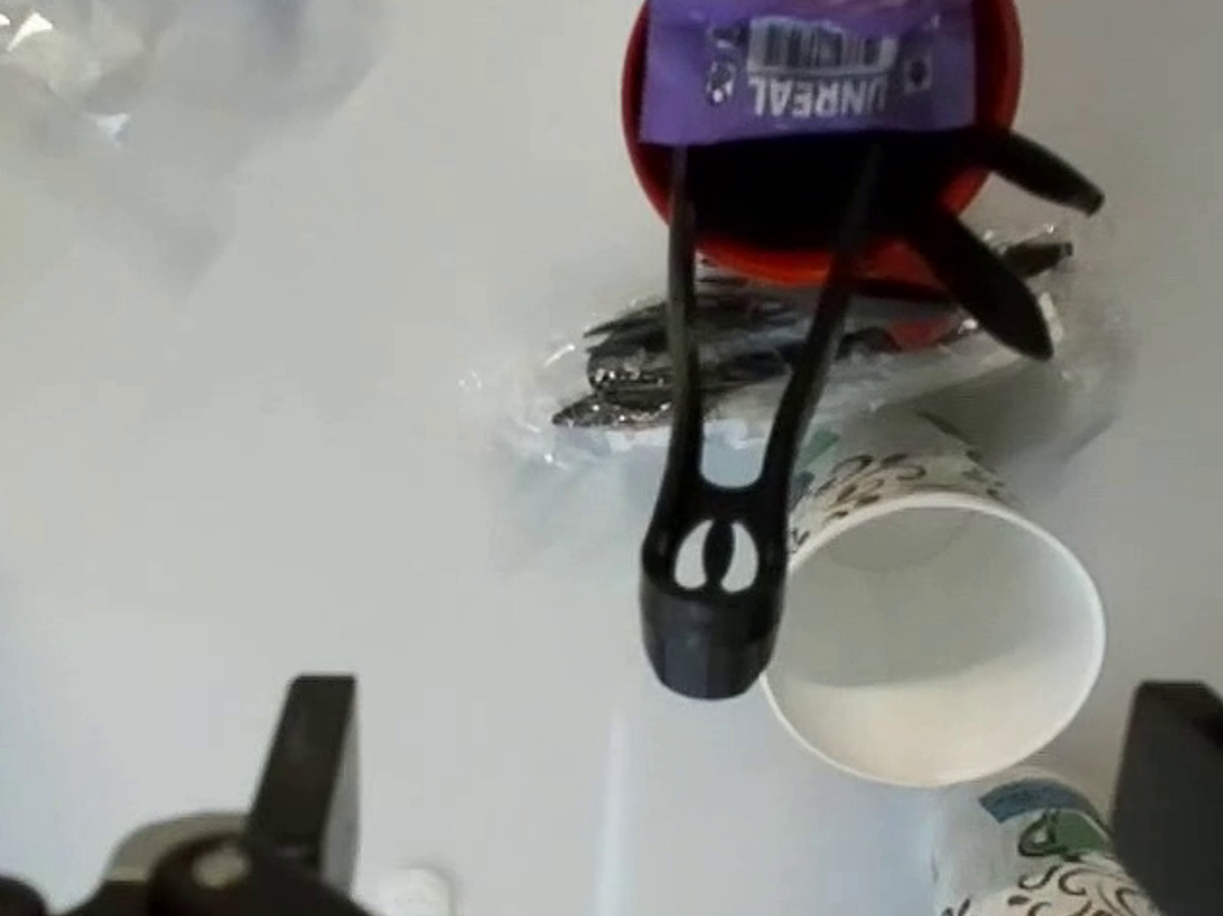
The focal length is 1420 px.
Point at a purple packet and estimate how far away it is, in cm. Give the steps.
Position in the image: (812, 24)
Edge pixels: (649, 30), (973, 11)
Apparent span = √((973 − 649)² + (30 − 11)²) = 325 px
Physical span ≈ 6.9 cm
Depth = focal length × physical span ÷ apparent span = 1420 × 6.9 ÷ 325 = 30.1 cm
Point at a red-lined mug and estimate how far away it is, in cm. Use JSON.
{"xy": [777, 165], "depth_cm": 33.8}
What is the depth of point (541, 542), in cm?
50.0
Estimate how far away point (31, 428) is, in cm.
50.9
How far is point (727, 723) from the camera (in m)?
0.52
